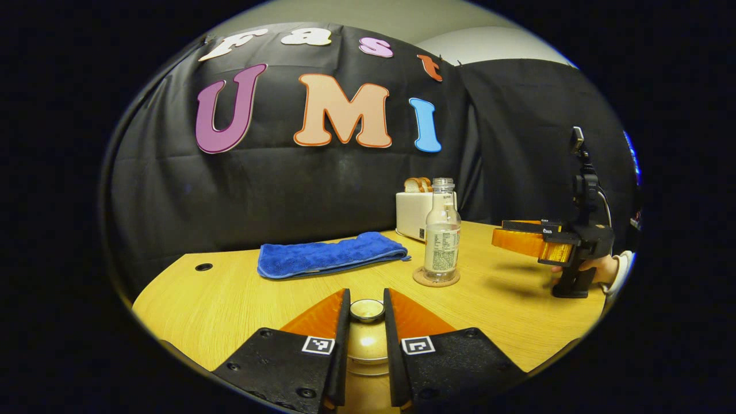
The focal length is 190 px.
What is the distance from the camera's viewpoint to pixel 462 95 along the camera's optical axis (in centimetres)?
70.2

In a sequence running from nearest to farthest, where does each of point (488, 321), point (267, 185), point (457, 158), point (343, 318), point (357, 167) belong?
point (343, 318), point (488, 321), point (267, 185), point (357, 167), point (457, 158)

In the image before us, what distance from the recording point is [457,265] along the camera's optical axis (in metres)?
0.33

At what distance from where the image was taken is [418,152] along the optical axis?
2.168ft

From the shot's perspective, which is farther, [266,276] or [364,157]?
[364,157]

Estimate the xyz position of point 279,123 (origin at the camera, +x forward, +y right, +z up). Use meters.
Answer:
(0.441, -0.257, 0.289)

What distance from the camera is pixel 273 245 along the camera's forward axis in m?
0.42

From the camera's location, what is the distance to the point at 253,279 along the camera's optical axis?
0.29 metres

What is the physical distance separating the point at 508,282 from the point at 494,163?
2.344 ft

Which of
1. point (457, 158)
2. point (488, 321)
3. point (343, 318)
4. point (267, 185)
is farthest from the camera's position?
point (457, 158)

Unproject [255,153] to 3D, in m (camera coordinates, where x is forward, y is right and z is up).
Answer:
(0.435, -0.318, 0.185)

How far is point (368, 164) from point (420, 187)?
0.621 ft

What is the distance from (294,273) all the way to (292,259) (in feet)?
0.12

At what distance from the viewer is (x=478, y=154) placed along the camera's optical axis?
0.75 metres

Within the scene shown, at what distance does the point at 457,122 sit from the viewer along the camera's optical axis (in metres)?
0.71

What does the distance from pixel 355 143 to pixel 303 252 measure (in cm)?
40.2

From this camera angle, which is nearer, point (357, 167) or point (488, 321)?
point (488, 321)

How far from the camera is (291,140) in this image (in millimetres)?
466

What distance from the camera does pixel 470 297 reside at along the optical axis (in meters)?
0.21

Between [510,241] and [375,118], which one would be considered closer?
[510,241]

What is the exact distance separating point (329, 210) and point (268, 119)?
37.3cm

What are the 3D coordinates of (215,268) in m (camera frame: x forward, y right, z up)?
(0.314, -0.366, -0.159)

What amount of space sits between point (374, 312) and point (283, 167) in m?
0.49
